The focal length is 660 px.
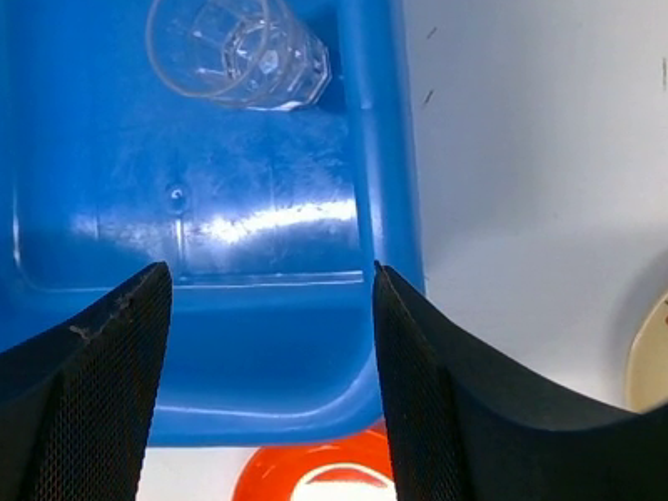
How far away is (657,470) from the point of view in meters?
0.04

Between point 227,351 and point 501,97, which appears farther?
point 501,97

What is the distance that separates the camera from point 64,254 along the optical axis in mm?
461

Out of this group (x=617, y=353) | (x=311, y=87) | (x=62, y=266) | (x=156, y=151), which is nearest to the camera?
(x=617, y=353)

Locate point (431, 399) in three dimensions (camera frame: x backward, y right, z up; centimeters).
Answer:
(-8.6, 1.2, -1.9)

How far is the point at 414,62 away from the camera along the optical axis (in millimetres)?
367

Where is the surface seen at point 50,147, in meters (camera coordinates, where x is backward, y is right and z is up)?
(-0.461, -0.207, 0.075)

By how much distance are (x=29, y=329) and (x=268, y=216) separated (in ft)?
0.59

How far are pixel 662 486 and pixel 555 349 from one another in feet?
1.08

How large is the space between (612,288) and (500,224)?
63mm

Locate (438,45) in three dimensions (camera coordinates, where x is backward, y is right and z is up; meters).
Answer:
(-0.361, 0.058, 0.115)

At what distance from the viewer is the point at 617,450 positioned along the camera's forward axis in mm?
44

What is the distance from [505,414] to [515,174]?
29.9cm

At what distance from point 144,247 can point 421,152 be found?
0.20 meters

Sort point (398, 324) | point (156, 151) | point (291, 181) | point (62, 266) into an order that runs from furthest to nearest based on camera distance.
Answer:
point (62, 266) > point (156, 151) > point (291, 181) > point (398, 324)

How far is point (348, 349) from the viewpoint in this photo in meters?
0.25

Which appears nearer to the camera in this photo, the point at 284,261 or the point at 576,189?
the point at 576,189

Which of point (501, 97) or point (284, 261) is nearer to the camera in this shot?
point (501, 97)

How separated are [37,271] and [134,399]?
0.40 m

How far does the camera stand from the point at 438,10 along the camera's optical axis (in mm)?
360

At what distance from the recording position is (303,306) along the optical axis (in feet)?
1.28

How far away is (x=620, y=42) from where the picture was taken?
329 millimetres

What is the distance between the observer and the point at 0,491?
0.216 ft
